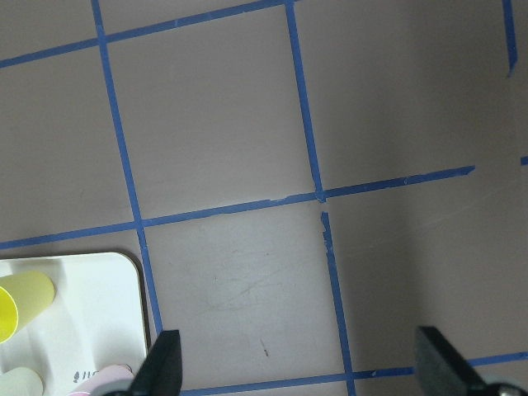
[request] How long is a straight line from the fingertips to the IKEA cup @ (26,292) in cm? Number only.
[reply] 44.2
